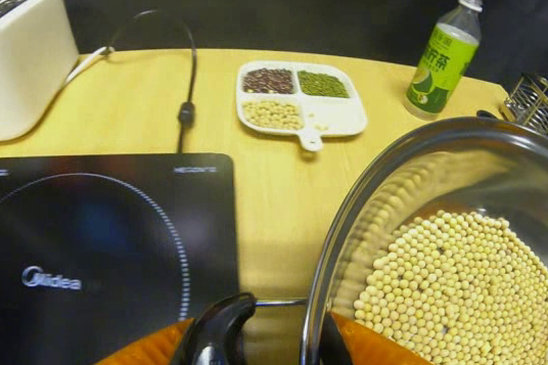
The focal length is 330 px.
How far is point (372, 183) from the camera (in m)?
0.138
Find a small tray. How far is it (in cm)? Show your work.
Pixel: (334, 116)
Edge pixels: (236, 102), (363, 110)
Apparent span = sqrt((363 - 236)^2 + (110 - 102)^2) = 127 px
Real span: about 15.3 cm
Distance = focal length * real span / apparent span = 330 * 15.3 / 127 = 39.8 cm
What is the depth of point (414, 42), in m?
0.571
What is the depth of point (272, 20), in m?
0.519
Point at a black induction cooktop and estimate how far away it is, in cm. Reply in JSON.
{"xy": [89, 238], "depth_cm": 20.2}
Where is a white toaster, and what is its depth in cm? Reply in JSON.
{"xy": [25, 54], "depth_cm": 26.7}
